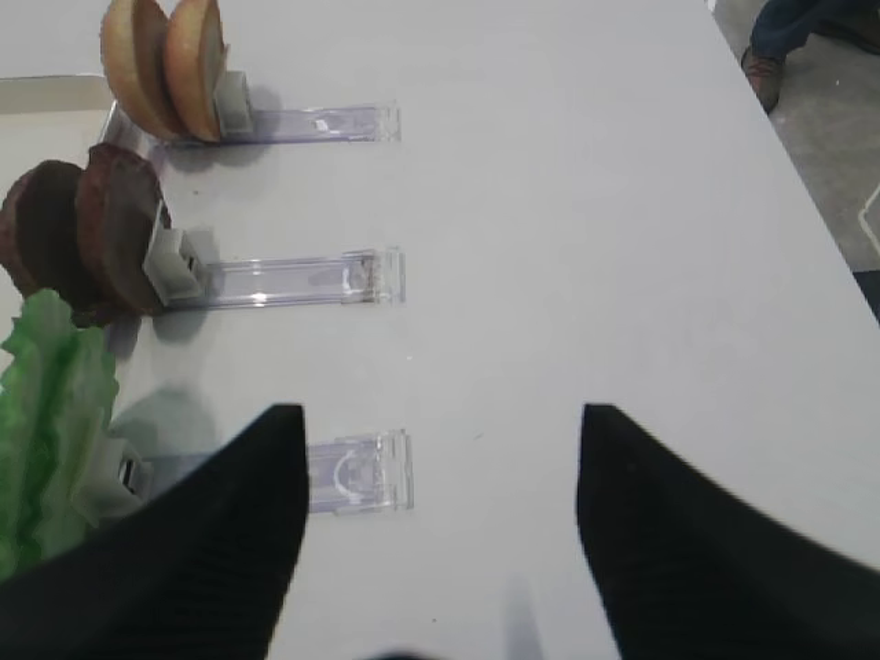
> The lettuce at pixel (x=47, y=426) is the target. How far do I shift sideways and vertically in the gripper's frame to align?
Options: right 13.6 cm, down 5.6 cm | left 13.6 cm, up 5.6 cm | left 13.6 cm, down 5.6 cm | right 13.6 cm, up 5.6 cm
left 13.6 cm, down 5.6 cm
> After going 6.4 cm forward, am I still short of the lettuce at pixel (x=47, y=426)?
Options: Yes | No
Yes
